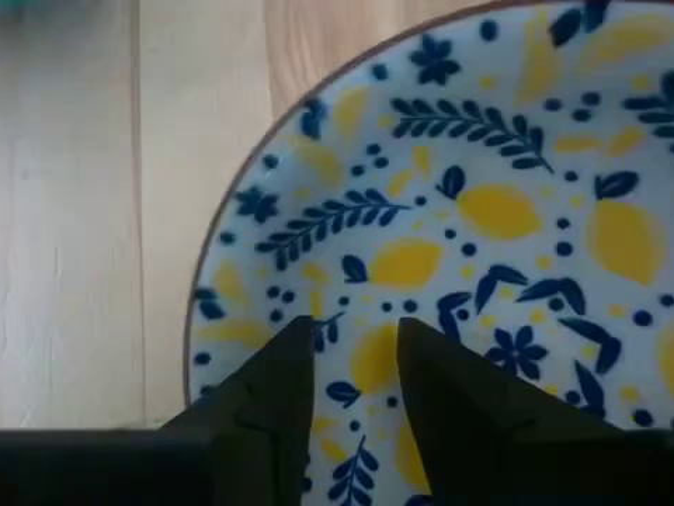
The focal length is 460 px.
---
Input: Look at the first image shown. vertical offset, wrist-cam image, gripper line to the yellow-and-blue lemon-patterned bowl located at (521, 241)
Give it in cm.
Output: 1.9 cm up.
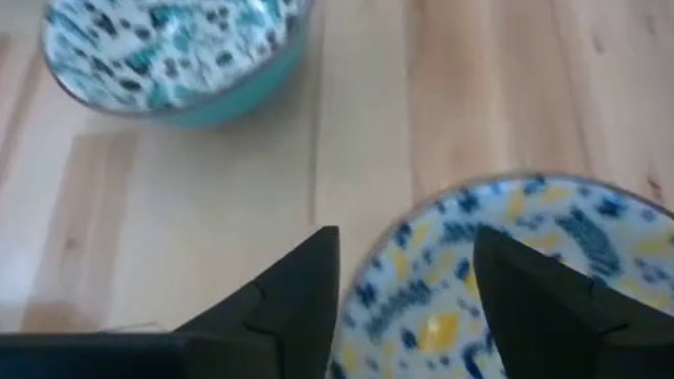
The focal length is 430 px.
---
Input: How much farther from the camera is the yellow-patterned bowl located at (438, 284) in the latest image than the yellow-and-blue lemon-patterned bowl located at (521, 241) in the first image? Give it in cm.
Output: 4.6 cm.
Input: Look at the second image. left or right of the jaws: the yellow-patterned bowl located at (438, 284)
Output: Right.
